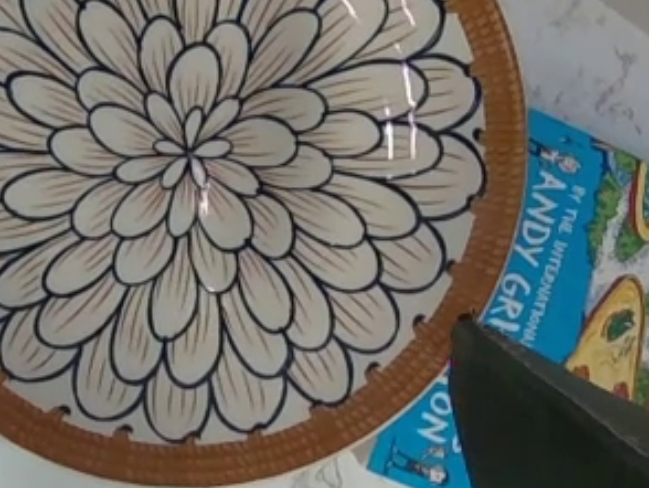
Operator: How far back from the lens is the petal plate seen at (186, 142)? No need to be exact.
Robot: 28 cm
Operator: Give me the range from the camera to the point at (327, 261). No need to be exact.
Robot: 29 cm
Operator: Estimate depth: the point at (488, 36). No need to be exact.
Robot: 27 cm
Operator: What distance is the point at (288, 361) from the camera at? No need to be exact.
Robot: 29 cm
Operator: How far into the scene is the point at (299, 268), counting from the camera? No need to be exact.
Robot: 29 cm
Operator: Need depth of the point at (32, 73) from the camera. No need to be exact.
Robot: 26 cm
